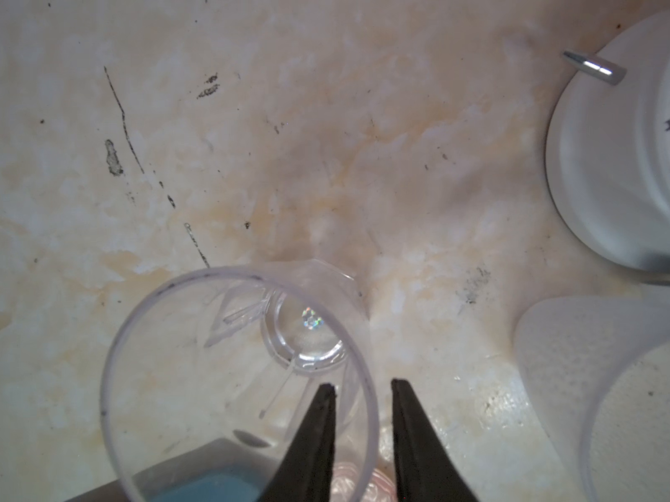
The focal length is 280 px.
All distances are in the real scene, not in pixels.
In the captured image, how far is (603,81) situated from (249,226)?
0.618 feet

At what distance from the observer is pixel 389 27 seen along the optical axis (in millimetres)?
157

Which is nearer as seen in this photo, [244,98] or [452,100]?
[452,100]

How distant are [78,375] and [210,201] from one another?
0.481 feet

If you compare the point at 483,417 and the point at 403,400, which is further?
the point at 483,417

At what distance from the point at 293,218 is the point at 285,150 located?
38mm

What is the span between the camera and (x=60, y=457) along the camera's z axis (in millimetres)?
216

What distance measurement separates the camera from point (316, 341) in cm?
17.6

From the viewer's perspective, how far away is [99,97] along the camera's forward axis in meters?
0.194

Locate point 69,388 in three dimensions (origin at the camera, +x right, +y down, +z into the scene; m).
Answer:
(-0.180, 0.087, 0.212)

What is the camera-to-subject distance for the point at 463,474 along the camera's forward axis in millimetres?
163

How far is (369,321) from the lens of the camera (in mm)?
169

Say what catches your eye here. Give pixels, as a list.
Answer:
- frosted cup [652, 390]
- clear glass [234, 370]

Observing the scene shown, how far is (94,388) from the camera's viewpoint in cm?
20.8

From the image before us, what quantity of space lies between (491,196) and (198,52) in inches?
7.62

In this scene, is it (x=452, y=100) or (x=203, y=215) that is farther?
(x=203, y=215)

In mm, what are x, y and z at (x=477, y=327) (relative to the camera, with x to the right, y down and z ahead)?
(83, 41, 157)

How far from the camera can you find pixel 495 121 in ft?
0.488
